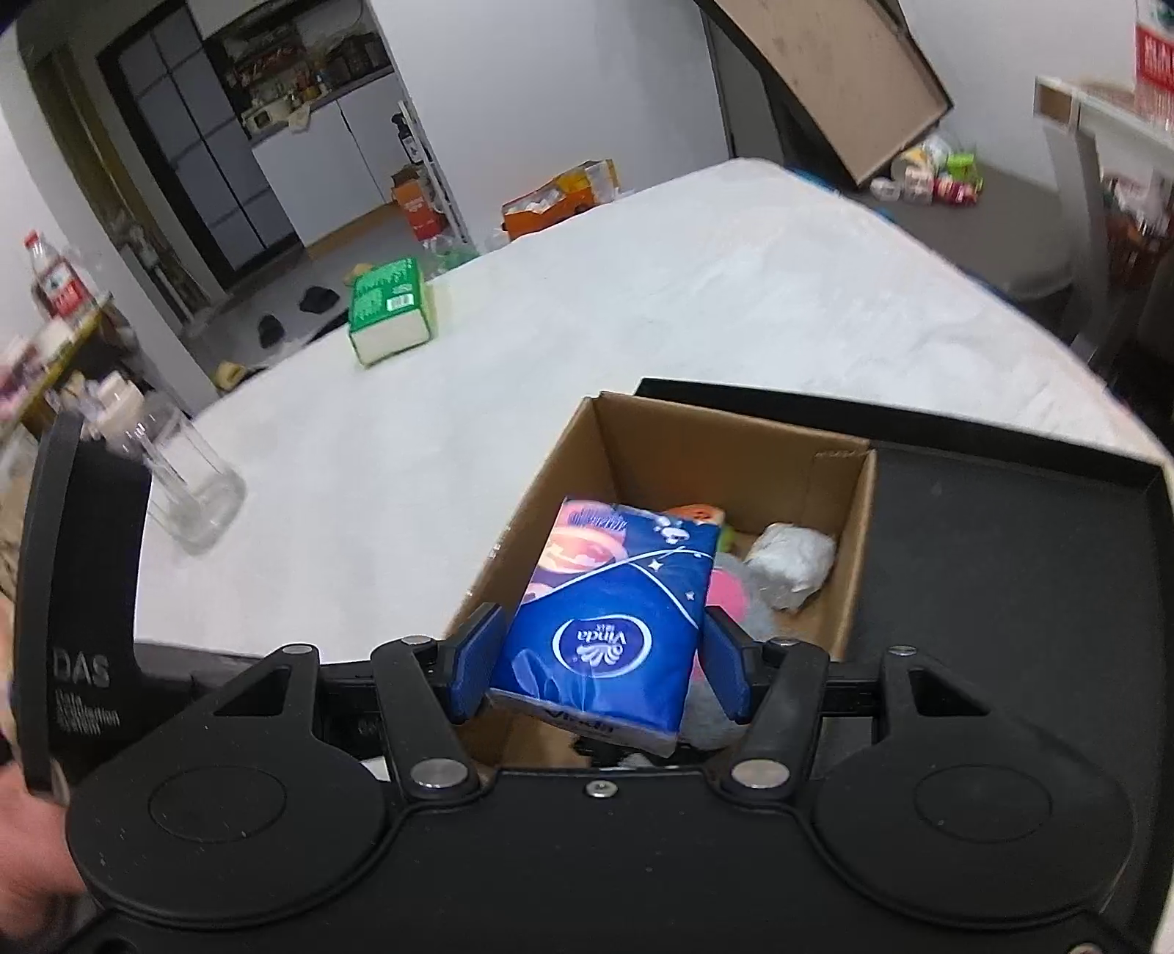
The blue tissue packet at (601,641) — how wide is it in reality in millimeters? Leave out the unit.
45
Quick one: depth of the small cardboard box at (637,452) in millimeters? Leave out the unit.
281
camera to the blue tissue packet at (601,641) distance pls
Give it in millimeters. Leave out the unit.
128
